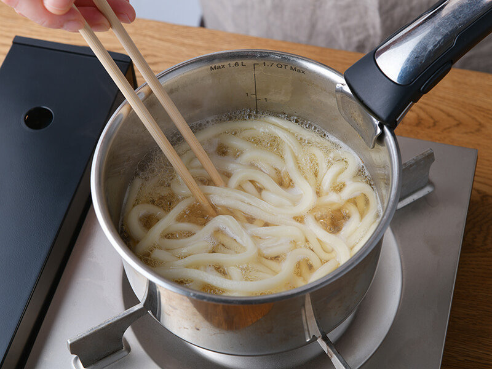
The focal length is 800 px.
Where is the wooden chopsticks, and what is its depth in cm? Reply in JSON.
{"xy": [146, 112], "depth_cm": 45.1}
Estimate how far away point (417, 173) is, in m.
0.519
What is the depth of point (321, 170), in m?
0.516
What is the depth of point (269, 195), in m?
0.503
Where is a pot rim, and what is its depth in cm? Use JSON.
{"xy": [218, 297], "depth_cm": 38.4}
